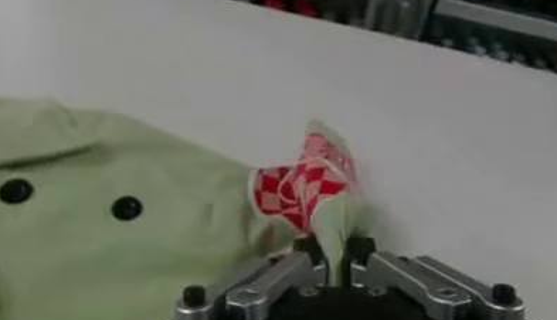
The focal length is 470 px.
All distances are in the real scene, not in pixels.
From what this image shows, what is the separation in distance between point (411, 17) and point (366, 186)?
0.777 m

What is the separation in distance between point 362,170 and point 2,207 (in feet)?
0.781

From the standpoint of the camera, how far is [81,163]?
1.023 feet

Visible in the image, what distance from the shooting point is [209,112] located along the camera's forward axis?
1.254 feet

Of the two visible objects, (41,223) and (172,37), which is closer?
(41,223)

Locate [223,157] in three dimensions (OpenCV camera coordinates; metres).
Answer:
(-0.039, -0.002, 0.339)

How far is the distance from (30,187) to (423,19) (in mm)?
913

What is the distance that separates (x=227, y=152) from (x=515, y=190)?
0.240 metres

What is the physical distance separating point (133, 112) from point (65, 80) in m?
0.068

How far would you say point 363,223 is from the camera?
1.038ft

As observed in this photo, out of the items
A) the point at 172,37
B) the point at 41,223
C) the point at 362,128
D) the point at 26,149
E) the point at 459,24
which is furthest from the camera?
the point at 459,24

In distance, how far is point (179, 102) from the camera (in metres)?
0.386

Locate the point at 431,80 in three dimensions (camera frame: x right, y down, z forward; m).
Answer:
(0.172, -0.090, 0.511)

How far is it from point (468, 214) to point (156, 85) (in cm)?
27.1

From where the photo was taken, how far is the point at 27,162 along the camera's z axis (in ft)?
0.992

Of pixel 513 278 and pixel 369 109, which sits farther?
pixel 369 109

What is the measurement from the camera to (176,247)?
0.898ft

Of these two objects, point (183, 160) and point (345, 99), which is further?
point (345, 99)

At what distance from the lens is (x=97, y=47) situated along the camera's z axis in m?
0.430

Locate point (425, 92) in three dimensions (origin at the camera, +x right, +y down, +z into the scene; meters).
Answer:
(0.157, -0.072, 0.488)

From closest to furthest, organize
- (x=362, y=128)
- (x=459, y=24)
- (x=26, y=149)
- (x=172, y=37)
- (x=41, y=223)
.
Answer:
(x=41, y=223), (x=26, y=149), (x=362, y=128), (x=172, y=37), (x=459, y=24)

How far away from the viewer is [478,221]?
34.2 centimetres

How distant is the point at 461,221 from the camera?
0.338 metres
